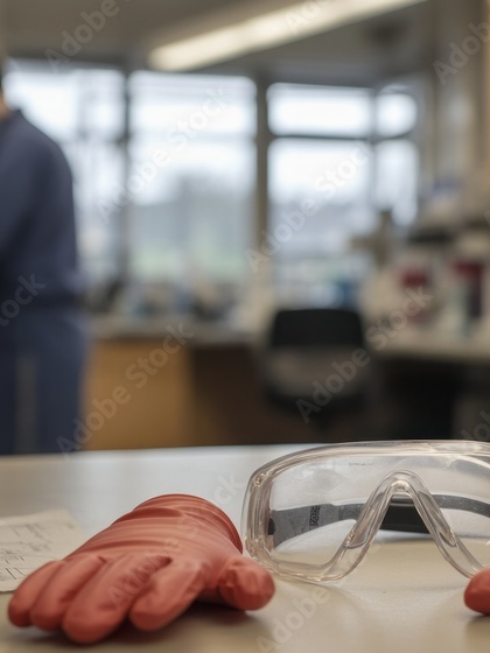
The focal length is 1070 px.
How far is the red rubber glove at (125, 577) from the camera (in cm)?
59.6
